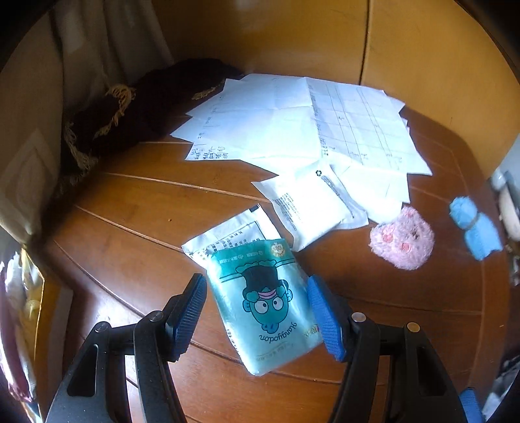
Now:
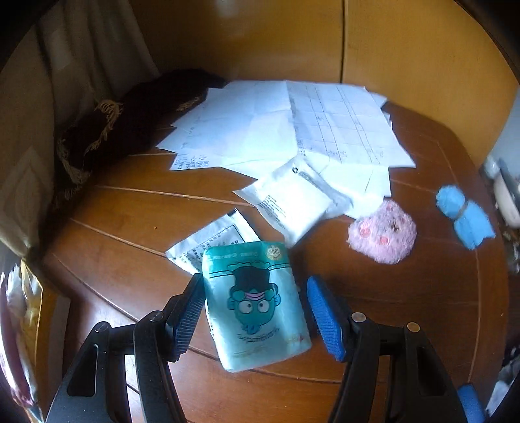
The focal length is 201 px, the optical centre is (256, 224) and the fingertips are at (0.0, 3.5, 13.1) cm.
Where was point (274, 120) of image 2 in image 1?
[294, 117]
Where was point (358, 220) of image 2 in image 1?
[381, 225]
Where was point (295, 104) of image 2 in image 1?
[316, 102]
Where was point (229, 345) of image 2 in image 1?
[251, 347]
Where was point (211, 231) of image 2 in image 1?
[232, 226]
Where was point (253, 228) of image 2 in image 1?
[274, 225]
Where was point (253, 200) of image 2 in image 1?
[271, 197]
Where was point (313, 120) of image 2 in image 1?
[334, 119]
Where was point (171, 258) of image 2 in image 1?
[188, 253]
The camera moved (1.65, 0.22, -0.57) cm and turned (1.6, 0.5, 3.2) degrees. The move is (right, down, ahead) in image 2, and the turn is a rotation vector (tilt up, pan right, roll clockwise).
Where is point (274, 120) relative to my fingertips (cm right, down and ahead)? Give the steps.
Same point in image 1: (294, 117)
Lens distortion: too large to triangulate
Estimated depth ~ 22.9 cm
Right of the camera ~ 2.2 cm
Down from the camera ~ -13.1 cm
Offset = (right, down, depth) - fingertips = (2.2, -13.1, 22.9) - (0.0, 3.5, 13.1) = (2.2, -16.6, 9.8) cm
Between the fingers? no
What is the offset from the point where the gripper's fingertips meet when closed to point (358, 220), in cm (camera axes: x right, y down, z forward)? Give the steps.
Same point in image 1: (381, 225)
Lens distortion: too large to triangulate
Estimated depth ~ 14.2 cm
Right of the camera ~ 8.0 cm
Down from the camera ~ -0.3 cm
Offset = (right, down, depth) - fingertips = (8.0, -0.3, 14.2) - (0.0, 3.5, 13.1) = (8.0, -3.8, 1.1) cm
Between the fingers? no
